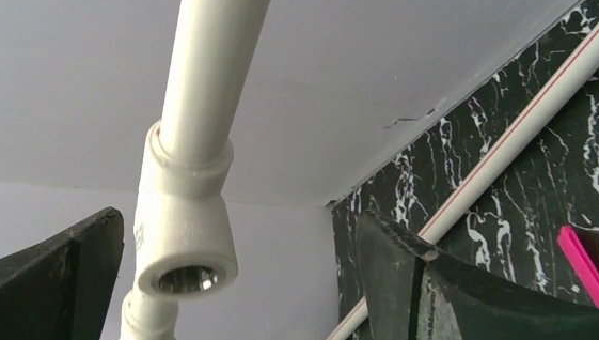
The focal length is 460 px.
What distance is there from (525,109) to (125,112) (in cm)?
50.5

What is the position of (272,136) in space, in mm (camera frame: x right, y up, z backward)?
(-44, 54, -737)

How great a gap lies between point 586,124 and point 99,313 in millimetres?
464

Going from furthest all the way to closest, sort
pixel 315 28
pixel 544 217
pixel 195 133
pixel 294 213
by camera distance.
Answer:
pixel 294 213, pixel 315 28, pixel 544 217, pixel 195 133

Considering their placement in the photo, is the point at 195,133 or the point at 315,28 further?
the point at 315,28

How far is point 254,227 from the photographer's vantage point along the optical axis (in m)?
0.961

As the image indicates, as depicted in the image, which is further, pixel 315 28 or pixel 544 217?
pixel 315 28

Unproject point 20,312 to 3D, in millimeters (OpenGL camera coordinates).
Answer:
(-52, -26, -81)

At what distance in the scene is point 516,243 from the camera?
512mm

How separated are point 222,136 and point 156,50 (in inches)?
16.81

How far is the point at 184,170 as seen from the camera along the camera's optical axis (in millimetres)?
162

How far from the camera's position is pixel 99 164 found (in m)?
0.779

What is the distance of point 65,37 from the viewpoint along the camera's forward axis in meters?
0.504

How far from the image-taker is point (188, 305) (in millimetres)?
858

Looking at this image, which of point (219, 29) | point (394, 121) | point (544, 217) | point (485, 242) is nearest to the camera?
point (219, 29)

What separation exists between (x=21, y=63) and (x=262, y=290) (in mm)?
599

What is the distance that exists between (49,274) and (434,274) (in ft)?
0.258

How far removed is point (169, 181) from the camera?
163 millimetres

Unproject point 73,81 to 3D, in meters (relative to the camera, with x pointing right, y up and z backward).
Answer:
(-0.294, 0.114, -0.575)

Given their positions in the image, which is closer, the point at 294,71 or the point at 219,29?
the point at 219,29

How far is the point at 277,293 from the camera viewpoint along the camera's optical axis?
93.8 cm

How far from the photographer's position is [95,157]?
2.486 feet

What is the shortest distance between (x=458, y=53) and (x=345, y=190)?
0.410 m
